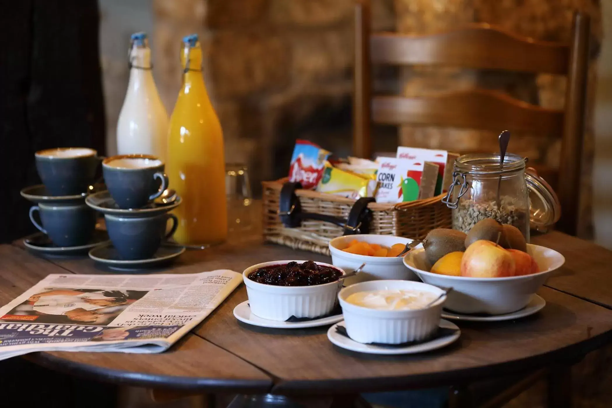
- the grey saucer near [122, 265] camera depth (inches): 56
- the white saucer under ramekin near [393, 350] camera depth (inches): 44
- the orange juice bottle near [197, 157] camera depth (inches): 60
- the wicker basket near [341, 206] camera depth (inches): 57
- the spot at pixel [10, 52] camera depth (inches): 71
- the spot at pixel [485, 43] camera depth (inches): 72
